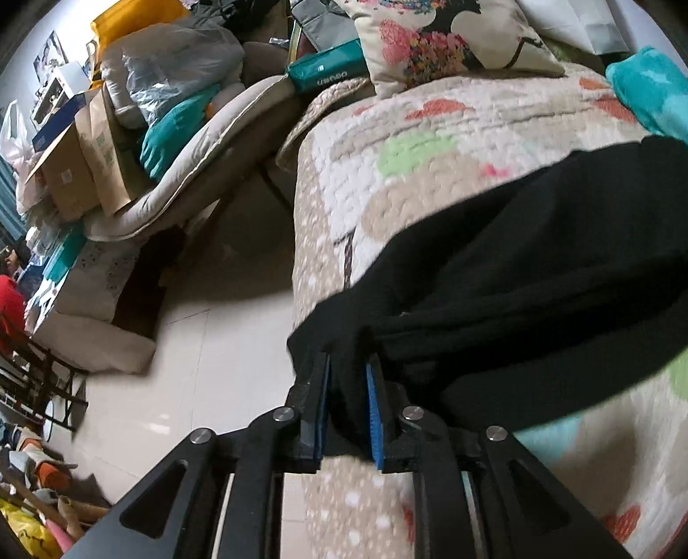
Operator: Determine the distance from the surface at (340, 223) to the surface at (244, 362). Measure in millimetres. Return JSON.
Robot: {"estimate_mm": 526}
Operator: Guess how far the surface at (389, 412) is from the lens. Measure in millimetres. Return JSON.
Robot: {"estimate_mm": 74}
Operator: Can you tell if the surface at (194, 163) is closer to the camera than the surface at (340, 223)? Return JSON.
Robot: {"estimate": false}
